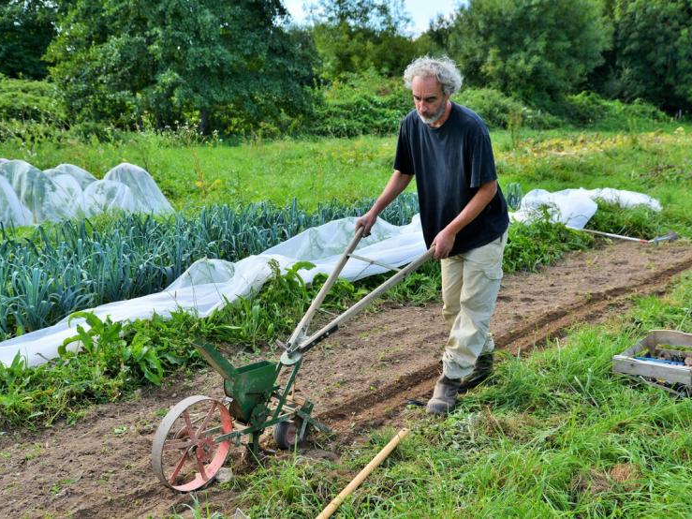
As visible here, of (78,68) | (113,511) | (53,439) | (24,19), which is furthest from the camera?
(24,19)

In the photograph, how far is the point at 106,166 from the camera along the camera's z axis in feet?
31.3

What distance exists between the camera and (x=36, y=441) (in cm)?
350

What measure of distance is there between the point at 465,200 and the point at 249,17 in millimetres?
16329

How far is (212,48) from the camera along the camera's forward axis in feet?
54.8

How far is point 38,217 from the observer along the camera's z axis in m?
7.29

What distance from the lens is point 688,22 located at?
106 ft

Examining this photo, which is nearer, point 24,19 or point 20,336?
point 20,336

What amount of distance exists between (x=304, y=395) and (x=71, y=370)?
140 cm

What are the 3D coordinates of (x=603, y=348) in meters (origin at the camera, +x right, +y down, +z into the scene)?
(1.62, 0.56, 4.14)

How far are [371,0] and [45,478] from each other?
31.2m

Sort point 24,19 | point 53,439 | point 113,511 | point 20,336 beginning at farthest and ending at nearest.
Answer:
point 24,19 → point 20,336 → point 53,439 → point 113,511

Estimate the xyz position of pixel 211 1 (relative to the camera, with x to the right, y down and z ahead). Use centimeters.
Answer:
(-345, -660, 1698)

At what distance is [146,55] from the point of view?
1713cm

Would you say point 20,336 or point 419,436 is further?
point 20,336

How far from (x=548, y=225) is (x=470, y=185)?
172 inches

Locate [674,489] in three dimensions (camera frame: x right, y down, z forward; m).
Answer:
(1.32, 0.92, 2.65)

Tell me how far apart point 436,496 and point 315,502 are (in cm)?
53

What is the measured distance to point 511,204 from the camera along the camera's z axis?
28.3 ft

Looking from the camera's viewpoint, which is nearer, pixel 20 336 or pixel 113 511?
pixel 113 511

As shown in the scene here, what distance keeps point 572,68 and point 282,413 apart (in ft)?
92.6

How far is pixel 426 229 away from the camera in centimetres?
382

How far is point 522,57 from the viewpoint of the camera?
2681cm
